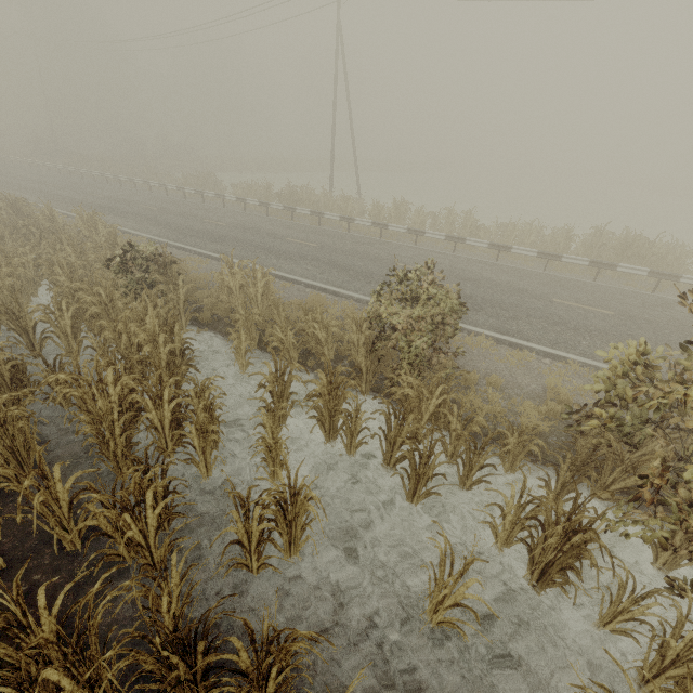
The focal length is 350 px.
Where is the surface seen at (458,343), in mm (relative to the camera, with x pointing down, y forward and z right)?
(-75, 9555, 3090)

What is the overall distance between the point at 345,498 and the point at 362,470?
65 centimetres

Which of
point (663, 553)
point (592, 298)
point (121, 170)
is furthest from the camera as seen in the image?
point (121, 170)

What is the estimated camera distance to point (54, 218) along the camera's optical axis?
13461 millimetres

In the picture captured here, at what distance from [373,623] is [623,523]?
356cm

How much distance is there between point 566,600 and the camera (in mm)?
4629

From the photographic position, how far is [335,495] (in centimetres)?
575

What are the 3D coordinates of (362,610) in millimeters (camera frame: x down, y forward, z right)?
(3311, 4352, 197)

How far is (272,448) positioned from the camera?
540 cm

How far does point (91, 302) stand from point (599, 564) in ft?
36.4

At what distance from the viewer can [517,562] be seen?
5020 millimetres

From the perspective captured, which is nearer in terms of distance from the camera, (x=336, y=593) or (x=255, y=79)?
(x=336, y=593)

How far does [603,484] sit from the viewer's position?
5.34 m

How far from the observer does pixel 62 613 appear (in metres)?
4.07

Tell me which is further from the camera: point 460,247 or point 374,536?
point 460,247

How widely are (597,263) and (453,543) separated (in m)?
13.8

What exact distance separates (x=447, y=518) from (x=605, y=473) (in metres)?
2.51

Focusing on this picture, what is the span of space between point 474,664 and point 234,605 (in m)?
2.91

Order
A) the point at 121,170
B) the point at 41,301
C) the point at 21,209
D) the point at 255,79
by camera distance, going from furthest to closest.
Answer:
1. the point at 255,79
2. the point at 121,170
3. the point at 21,209
4. the point at 41,301

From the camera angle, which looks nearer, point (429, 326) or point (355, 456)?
point (355, 456)
